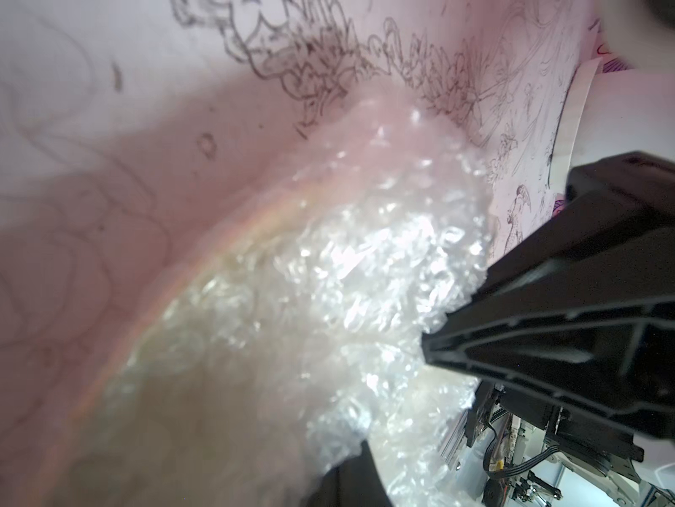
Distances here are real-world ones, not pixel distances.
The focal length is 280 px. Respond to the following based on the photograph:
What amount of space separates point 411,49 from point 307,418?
0.11 metres

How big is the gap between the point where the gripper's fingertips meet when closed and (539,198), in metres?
0.35

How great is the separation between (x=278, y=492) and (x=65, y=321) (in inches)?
2.02

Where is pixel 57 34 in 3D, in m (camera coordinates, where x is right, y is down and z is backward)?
(-0.040, -0.029, -0.040)

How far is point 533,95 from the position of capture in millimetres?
216

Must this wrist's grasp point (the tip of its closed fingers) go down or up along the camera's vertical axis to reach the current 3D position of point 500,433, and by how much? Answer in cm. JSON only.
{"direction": "down", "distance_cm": 23.2}

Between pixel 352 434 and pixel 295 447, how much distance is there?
0.02 metres

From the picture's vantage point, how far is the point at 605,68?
0.35m

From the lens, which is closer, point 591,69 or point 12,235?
point 12,235

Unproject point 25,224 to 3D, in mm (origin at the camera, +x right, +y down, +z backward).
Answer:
(-46, -4, -42)

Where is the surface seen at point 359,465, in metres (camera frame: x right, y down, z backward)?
(0.005, 0.045, -0.065)

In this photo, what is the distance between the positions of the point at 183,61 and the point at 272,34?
0.83 inches

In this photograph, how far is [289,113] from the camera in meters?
0.07

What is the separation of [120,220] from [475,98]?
0.16 meters

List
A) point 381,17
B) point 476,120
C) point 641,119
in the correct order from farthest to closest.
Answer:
point 641,119 → point 476,120 → point 381,17

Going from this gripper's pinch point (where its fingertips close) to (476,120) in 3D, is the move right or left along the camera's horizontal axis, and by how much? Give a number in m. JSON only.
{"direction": "right", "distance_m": 0.074}

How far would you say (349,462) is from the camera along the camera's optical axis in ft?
0.22

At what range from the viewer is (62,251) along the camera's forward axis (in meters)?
0.05

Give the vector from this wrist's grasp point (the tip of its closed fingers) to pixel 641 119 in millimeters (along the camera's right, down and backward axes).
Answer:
(332, -186, -208)

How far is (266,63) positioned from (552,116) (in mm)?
339

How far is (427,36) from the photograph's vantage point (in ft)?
0.33

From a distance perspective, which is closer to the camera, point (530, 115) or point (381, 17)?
point (381, 17)

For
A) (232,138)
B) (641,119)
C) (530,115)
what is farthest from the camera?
(641,119)

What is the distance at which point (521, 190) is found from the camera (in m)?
0.26

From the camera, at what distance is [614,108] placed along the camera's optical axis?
12.46 inches

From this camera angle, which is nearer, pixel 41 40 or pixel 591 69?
pixel 41 40

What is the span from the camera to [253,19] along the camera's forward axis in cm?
5.8
